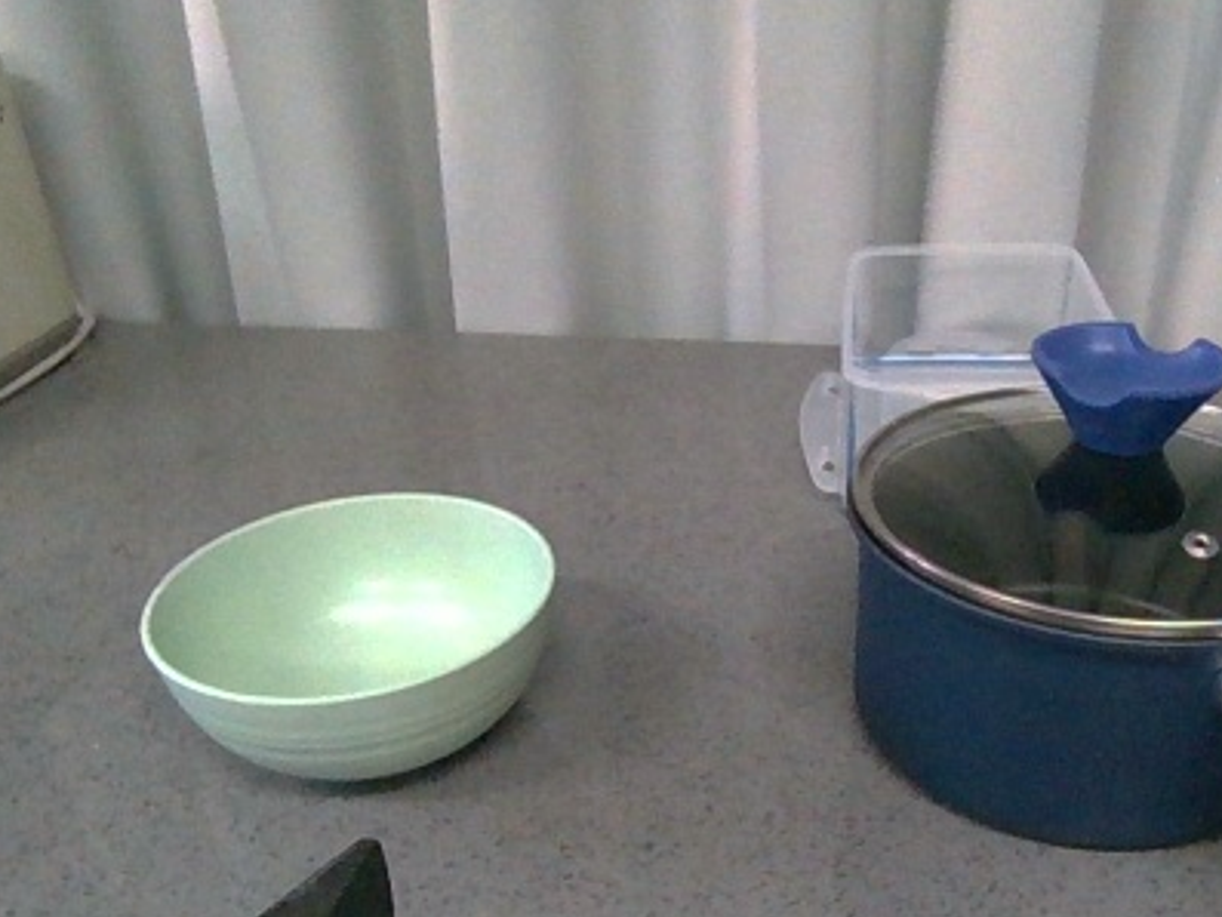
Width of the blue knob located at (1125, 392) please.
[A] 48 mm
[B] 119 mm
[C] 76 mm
A
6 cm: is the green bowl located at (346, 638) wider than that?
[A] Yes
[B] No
A
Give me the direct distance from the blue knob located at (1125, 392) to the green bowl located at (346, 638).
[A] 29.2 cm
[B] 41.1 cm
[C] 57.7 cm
A
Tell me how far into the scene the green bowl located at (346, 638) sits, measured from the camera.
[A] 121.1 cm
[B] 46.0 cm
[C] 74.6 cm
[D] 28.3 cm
B
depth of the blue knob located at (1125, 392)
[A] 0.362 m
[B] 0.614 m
A
